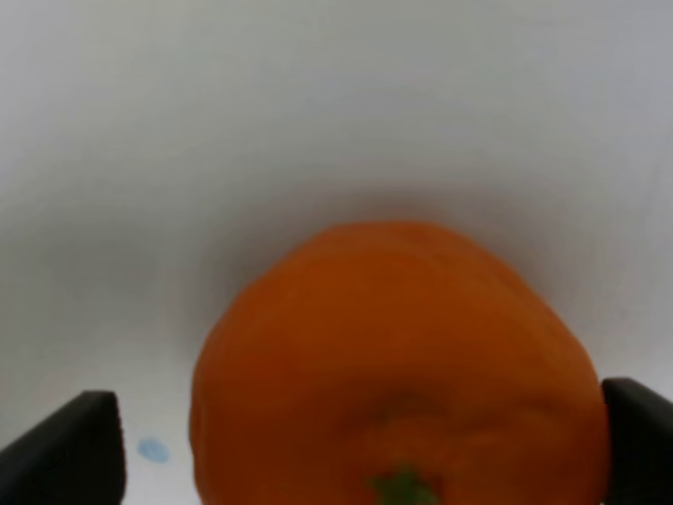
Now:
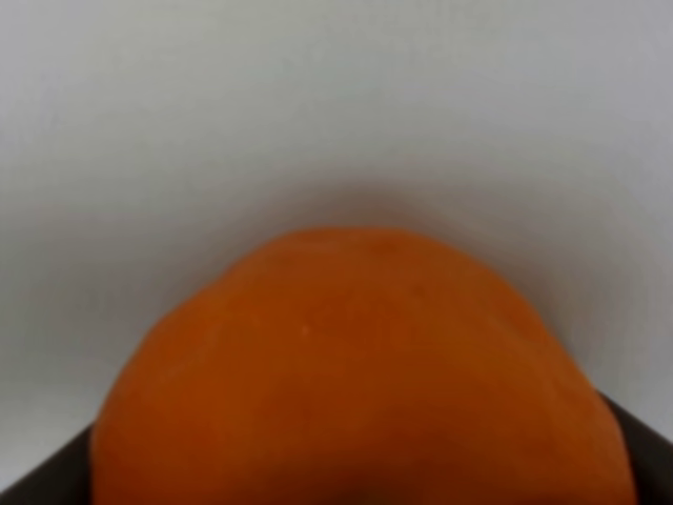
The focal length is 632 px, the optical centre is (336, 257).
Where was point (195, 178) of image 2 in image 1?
[228, 186]
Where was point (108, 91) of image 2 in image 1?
[162, 118]
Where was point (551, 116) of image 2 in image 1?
[512, 135]
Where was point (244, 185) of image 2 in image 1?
[267, 192]
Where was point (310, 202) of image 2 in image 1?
[320, 205]
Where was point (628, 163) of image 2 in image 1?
[576, 172]
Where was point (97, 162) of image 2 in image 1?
[151, 174]
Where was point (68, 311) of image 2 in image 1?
[125, 296]
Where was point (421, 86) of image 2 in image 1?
[407, 112]
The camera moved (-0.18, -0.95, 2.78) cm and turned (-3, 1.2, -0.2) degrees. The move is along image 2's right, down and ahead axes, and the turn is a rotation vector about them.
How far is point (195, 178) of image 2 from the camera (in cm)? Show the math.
In image 1: (228, 186)
Lens distortion: small
Corrected for the turn = (228, 186) rotated by (3, -1.2, 0.2) degrees = (214, 152)
Shift in y = 152 − 178 = -26 px
Pixels from centre = 152 − 257 = -105 px
Depth = (focal length × move down − pixels from centre × move ahead) ÷ shift = (632 × (-0.95) − (-105) × 2.78) ÷ (-26) = (-600.4 − (-291.9)) ÷ (-26) = -308.5 ÷ (-26) = 11.9 cm
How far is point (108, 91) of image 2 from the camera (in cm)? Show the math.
In image 1: (162, 118)
Lens distortion: small
Corrected for the turn = (162, 118) rotated by (3, -1.2, 0.2) degrees = (146, 81)
Shift in x = 146 − 108 = 38 px
Pixels from centre = 146 − 336 = -190 px
Depth = (focal length × move right − pixels from centre × move ahead) ÷ shift = (632 × (-0.18) − (-190) × 2.78) ÷ 38 = (-113.76 − (-528.2)) ÷ 38 = 414.44 ÷ 38 = 10.9 cm
